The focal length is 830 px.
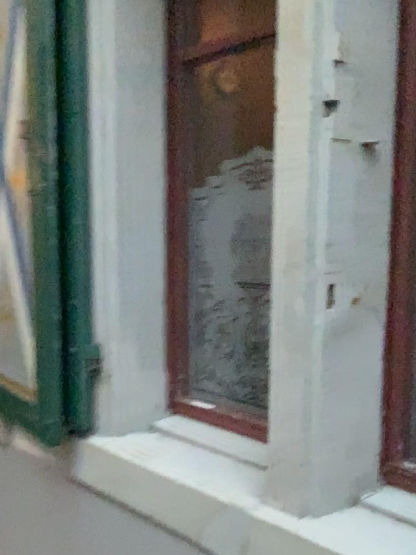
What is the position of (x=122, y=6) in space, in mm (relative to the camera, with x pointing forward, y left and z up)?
(2272, 231, 719)

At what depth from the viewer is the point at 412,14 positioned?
1.68 metres

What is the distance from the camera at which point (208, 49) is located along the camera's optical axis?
2.45m

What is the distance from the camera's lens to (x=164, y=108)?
2374 mm

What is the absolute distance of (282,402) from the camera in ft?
5.40

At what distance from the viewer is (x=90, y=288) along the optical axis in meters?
2.27

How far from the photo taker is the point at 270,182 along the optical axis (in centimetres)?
166

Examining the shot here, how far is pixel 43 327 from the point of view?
7.49 feet

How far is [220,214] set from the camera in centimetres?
219

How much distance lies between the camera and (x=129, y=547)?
2.10m

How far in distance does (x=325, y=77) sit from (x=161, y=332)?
40.1 inches

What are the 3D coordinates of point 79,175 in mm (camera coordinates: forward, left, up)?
(2249, 348, 275)

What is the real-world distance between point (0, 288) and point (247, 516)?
1.18 metres

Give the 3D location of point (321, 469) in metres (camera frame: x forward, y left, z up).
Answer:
(1.64, -0.23, -0.38)

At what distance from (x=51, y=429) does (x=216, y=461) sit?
1.77 ft
